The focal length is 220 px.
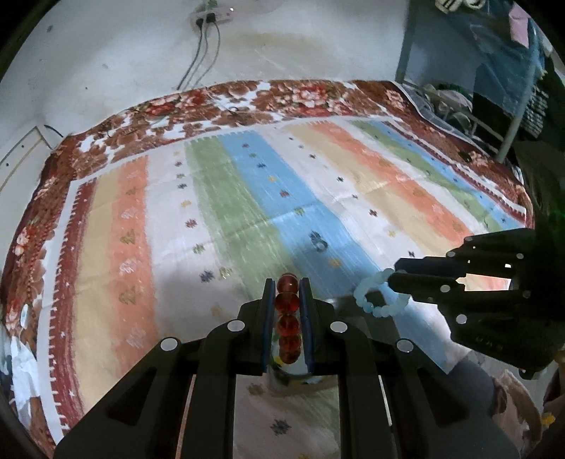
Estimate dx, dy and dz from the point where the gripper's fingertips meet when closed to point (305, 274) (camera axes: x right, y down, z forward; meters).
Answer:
(0.029, 0.027, 0.191)

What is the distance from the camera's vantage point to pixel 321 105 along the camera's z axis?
85.3cm

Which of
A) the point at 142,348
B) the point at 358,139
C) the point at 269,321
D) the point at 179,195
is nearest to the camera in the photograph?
the point at 269,321

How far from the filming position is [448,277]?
11.7 centimetres

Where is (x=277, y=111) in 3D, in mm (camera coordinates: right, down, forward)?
(-35, -497, 785)

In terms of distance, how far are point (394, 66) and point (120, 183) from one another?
1636mm

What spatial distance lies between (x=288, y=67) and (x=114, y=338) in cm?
123.0

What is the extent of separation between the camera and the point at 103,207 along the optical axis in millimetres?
383

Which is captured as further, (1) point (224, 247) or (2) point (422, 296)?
(1) point (224, 247)

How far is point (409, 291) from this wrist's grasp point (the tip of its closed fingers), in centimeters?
9.1

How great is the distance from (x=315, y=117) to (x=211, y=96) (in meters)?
0.465

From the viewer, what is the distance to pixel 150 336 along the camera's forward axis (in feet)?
0.746

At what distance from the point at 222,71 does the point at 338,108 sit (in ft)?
1.894

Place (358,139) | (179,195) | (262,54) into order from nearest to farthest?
(179,195)
(358,139)
(262,54)

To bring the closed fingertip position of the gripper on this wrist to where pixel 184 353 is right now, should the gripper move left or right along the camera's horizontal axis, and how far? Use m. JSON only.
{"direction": "left", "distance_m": 0.036}

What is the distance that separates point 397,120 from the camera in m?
0.904

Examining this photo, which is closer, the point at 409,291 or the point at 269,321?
the point at 269,321

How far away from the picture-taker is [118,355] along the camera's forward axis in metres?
0.195

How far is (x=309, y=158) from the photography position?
54.2 centimetres

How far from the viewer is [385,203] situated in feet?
1.465

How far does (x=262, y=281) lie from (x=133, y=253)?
0.242 m

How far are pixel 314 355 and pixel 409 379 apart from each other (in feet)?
0.107

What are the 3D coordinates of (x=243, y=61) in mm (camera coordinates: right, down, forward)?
(-204, -815, 779)

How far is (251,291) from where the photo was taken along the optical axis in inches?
11.67

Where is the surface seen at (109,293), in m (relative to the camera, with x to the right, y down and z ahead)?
(-0.290, 0.099, 0.258)

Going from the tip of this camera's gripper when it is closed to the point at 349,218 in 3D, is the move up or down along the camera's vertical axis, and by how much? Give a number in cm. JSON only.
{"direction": "up", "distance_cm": 6.3}
